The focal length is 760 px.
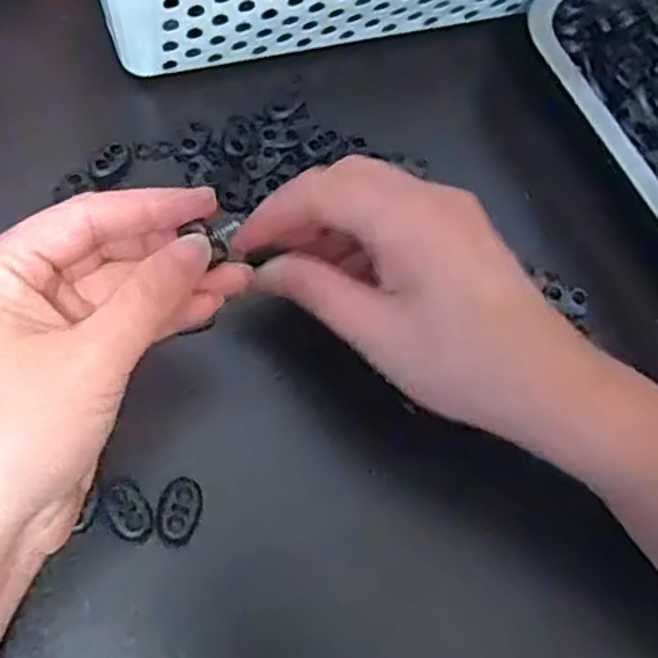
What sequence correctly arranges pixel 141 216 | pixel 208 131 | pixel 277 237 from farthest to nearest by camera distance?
pixel 208 131
pixel 277 237
pixel 141 216

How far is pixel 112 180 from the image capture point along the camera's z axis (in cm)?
32.9

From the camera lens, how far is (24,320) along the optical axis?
0.21m

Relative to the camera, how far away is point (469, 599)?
358 mm

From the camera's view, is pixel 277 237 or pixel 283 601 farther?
pixel 283 601

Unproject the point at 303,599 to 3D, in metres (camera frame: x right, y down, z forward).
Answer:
(-0.014, 0.113, 0.351)

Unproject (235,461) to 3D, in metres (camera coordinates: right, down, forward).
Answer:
(-0.043, 0.058, 0.352)

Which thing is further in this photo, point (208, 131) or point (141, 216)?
point (208, 131)

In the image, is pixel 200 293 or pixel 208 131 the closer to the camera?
pixel 200 293

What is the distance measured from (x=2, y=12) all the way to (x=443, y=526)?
0.33 meters

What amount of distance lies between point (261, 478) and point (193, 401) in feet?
0.15

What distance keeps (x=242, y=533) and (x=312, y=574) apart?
0.04 metres

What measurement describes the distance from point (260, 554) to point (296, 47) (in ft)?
0.78

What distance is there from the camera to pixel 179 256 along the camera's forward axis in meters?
0.24

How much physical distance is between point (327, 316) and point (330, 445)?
0.10 metres

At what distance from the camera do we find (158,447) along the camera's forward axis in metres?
0.34

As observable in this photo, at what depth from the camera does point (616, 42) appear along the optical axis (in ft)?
1.25

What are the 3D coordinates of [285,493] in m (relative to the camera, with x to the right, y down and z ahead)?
(-0.022, 0.072, 0.357)

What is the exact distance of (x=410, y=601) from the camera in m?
0.36

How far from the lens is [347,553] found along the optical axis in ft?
1.18

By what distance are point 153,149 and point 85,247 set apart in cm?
12.2

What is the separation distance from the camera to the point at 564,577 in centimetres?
35.1

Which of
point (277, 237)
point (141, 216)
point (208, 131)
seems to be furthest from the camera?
point (208, 131)
